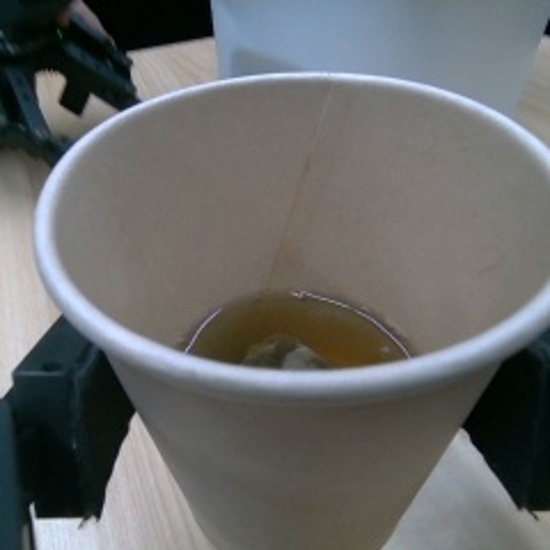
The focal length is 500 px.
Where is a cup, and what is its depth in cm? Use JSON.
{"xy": [454, 44], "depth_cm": 22.9}
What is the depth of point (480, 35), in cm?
23.4
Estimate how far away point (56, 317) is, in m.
0.226
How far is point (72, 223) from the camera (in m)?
0.072
